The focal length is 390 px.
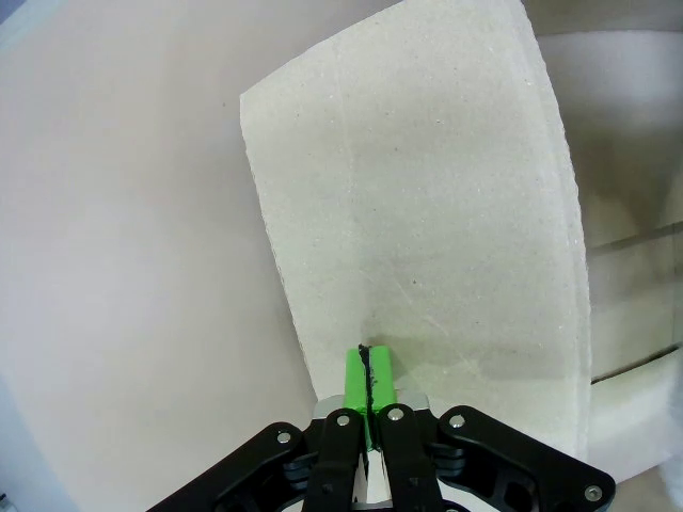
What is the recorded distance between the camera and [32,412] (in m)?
0.29

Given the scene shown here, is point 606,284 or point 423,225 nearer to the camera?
point 423,225

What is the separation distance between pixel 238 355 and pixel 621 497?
0.33m

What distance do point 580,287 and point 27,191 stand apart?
1.173 feet

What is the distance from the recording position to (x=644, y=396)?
206 millimetres

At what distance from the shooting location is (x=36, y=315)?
0.26 m

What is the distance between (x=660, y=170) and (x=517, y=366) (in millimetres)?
166

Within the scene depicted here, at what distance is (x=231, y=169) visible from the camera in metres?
0.21

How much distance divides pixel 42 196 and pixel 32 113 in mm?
69

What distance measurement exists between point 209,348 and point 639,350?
29.0 centimetres

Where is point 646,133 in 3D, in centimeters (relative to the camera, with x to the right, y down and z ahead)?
(18.6, -7.7, 17.1)

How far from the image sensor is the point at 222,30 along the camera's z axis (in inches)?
7.57

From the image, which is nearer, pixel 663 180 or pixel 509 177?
pixel 509 177

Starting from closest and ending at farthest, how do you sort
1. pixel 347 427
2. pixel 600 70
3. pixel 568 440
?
pixel 347 427, pixel 568 440, pixel 600 70

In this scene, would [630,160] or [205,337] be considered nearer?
[630,160]

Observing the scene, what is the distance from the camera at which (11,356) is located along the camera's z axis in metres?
0.28

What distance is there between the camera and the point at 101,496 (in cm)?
30.2

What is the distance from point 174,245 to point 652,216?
0.981 ft

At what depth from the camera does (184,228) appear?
0.22 meters

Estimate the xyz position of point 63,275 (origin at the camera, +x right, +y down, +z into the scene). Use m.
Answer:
(-0.211, 0.012, 0.243)

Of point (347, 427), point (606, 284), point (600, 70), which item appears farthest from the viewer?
point (606, 284)

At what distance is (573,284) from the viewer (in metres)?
0.12

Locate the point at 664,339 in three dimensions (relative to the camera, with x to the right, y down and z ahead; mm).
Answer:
(226, 55, 196)
